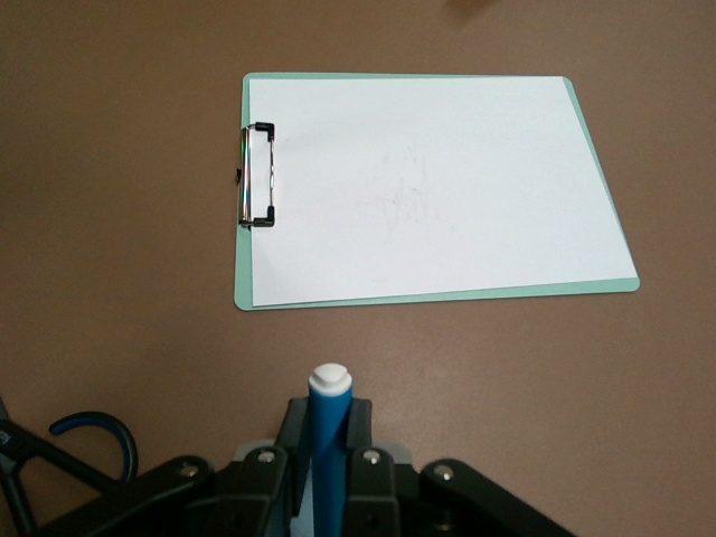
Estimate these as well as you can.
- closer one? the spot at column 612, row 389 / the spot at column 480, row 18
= spot at column 612, row 389
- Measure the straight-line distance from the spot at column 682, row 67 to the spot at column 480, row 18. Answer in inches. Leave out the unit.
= 8.4
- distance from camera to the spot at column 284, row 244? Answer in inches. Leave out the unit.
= 12.7
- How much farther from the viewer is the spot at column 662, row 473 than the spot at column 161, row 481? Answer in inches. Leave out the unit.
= 7.0
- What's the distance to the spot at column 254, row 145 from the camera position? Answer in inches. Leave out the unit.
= 13.8
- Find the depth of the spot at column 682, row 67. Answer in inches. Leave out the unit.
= 17.3
